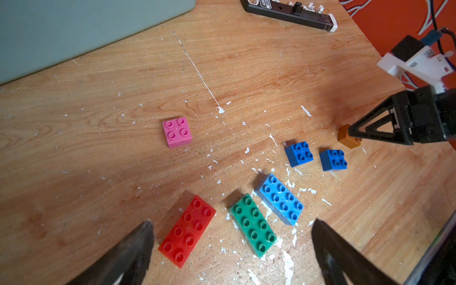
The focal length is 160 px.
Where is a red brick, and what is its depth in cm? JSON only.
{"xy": [187, 230], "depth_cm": 18.1}
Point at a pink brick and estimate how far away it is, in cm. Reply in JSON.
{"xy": [177, 132], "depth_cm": 21.7}
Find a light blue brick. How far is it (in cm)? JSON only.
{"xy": [280, 198], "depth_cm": 22.4}
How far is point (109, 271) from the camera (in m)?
0.064
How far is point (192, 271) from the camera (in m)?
0.185
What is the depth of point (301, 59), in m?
0.373
